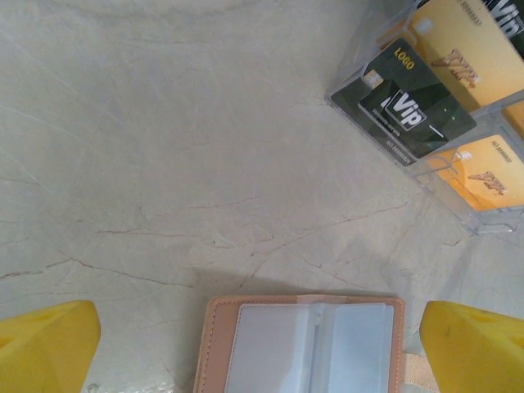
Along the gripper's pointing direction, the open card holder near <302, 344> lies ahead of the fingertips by 2.8 inches.
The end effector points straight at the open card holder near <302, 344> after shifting 1.1 inches right and 3.9 inches down.
